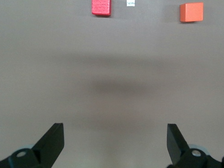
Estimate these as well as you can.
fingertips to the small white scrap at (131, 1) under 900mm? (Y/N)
Y.
